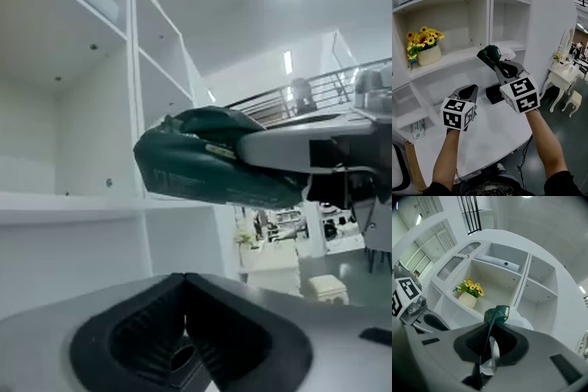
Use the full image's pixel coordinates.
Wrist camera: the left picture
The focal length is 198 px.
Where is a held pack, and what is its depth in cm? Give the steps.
Pixel: (209, 172)
Endpoints: (214, 204), (230, 110)
Size in pixels = √((230 − 214)² + (204 − 110)²) = 95 px
Actual size ≈ 8.7 cm
Distance = focal length × actual size / size in pixels = 198 × 8.7 / 95 = 18.1 cm
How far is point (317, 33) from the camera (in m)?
3.411
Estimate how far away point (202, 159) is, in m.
0.167
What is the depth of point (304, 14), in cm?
298.5
